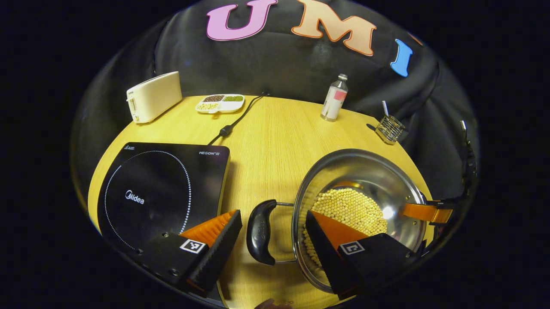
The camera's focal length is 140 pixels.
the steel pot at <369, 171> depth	8.3 inches
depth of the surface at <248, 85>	19.6 inches
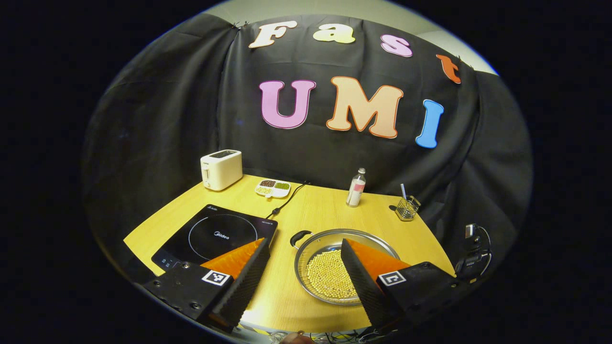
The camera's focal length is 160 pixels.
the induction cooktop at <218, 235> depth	12.9 inches
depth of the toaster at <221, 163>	23.5 inches
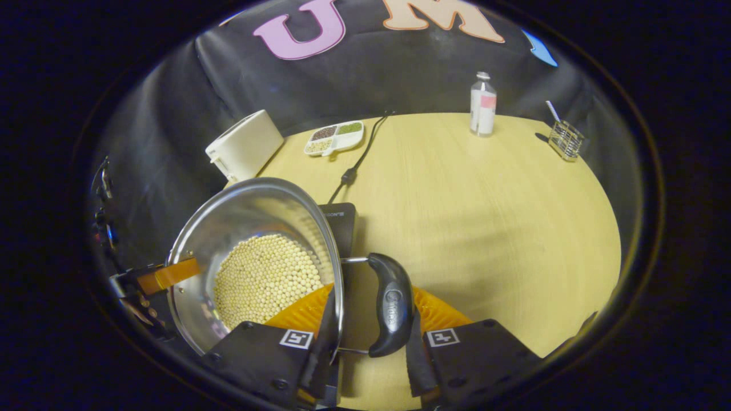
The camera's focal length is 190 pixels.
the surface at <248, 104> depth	17.8 inches
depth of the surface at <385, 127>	17.6 inches
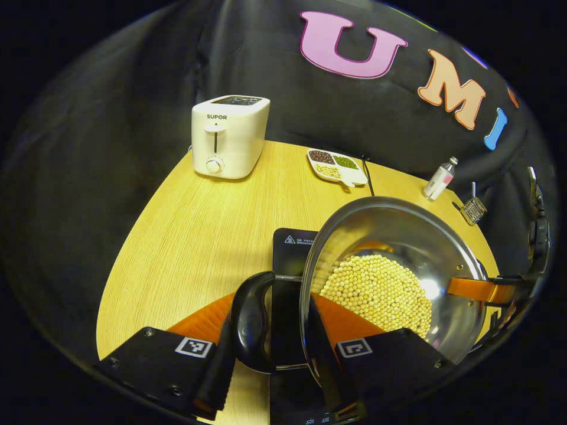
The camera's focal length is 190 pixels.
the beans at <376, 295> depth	6.9 inches
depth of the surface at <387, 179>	21.1 inches
